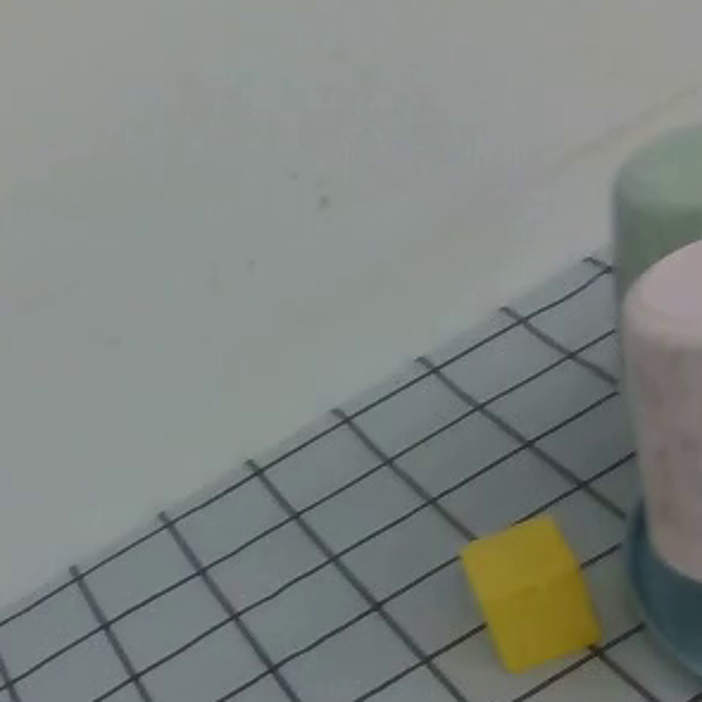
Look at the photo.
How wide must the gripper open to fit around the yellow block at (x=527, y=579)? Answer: It's about 39 millimetres across.
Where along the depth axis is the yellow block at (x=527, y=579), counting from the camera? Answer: 549 millimetres from the camera.
